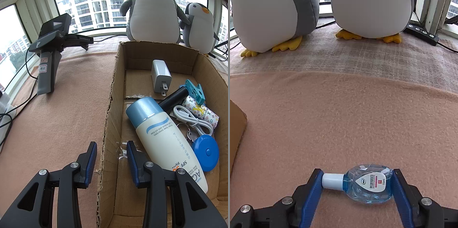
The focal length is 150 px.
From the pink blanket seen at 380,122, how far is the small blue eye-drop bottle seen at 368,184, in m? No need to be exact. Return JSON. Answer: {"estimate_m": 0.07}
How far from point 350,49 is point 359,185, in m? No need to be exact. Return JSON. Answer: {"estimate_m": 0.19}
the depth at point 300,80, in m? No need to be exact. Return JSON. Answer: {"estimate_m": 0.19}
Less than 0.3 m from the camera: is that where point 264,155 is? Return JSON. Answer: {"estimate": true}
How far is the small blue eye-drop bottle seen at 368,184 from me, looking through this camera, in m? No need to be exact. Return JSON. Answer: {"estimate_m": 0.10}
